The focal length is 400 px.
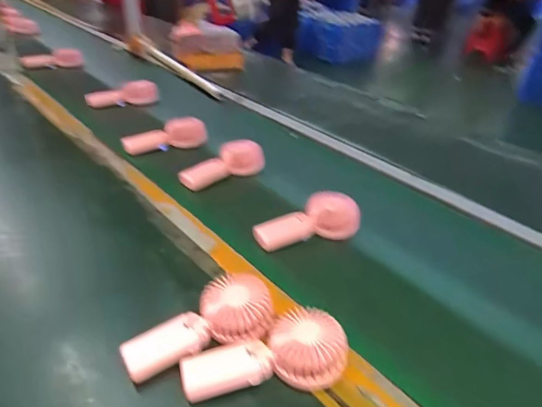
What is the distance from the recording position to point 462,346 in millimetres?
508

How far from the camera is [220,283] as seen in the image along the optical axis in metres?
0.513

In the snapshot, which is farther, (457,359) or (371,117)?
(371,117)

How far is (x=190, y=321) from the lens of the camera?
18.92 inches

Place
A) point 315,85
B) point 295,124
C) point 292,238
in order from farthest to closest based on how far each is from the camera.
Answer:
point 315,85 → point 295,124 → point 292,238

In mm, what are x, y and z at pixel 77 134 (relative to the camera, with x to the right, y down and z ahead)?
(-440, -156, 915)

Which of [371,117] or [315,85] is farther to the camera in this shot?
[315,85]

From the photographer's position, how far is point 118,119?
3.690ft

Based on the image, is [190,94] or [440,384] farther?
[190,94]

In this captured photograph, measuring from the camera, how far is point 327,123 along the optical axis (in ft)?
3.624

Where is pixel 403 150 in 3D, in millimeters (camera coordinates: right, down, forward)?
(345, -138, 1050)

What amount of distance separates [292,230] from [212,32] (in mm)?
950

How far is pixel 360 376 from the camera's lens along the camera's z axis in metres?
0.459

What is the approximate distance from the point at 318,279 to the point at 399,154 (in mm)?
582

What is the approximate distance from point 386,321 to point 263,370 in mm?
197

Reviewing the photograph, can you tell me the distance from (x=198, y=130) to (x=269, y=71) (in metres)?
0.706

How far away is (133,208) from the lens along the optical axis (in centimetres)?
70.2

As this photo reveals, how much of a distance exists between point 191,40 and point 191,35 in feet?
0.069

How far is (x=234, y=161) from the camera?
812 mm

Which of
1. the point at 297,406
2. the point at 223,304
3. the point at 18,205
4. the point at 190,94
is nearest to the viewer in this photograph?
the point at 297,406

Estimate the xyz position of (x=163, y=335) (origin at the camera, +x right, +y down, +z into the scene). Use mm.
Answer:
(-124, 153, 465)

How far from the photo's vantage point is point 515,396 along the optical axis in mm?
464

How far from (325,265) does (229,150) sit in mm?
348
